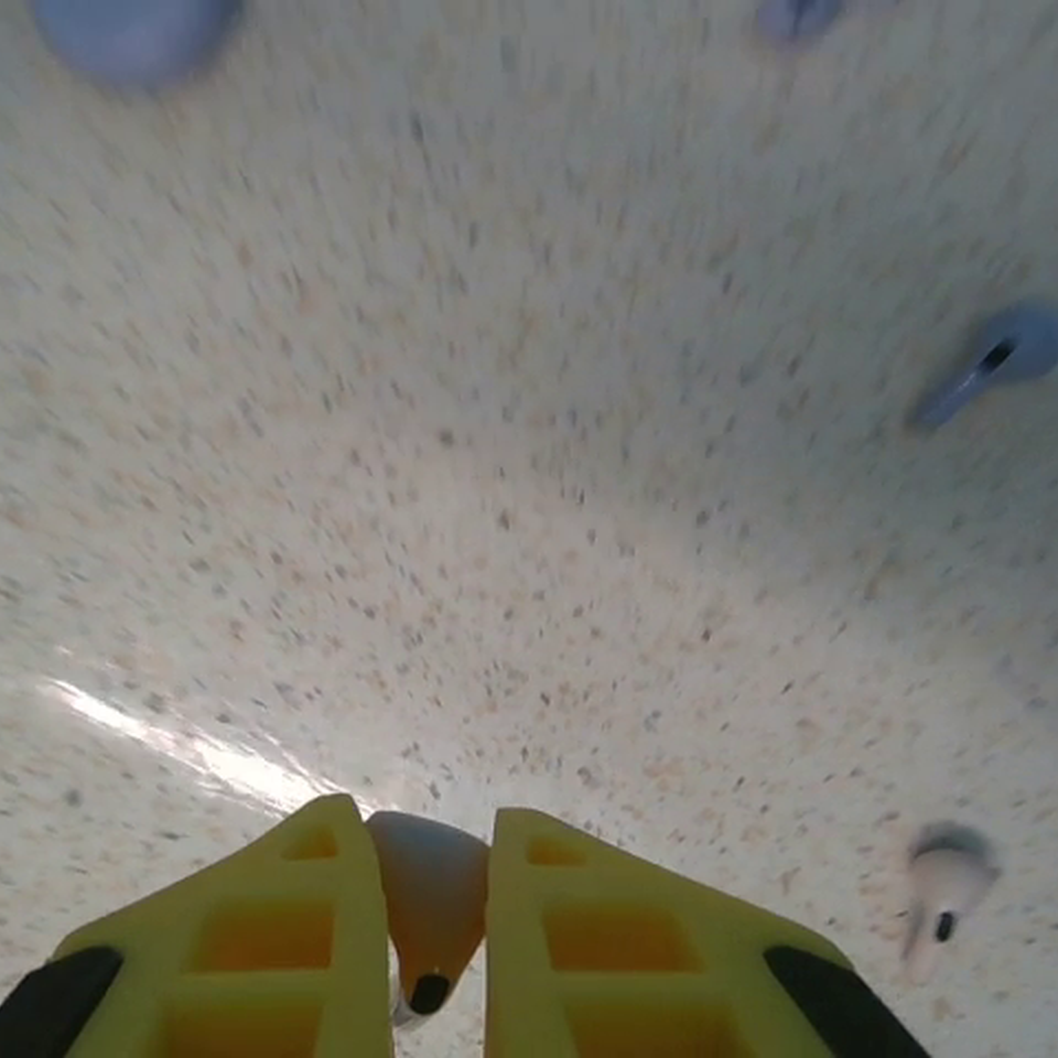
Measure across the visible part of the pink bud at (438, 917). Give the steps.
Real span ≈ 1.9 cm
Edges: (424, 818), (450, 992)
Span in pixels = √((450 - 424)² + (992 - 818)²) = 176 px
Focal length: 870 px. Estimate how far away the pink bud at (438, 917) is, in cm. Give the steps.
Distance from the camera = focal length × real span / span in pixels = 870 × 1.9 / 176 = 9.4 cm
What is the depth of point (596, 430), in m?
0.203
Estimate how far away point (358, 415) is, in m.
0.212
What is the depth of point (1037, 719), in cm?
19.2
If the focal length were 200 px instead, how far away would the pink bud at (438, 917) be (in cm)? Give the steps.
Distance from the camera = focal length × real span / span in pixels = 200 × 1.9 / 176 = 2.2 cm
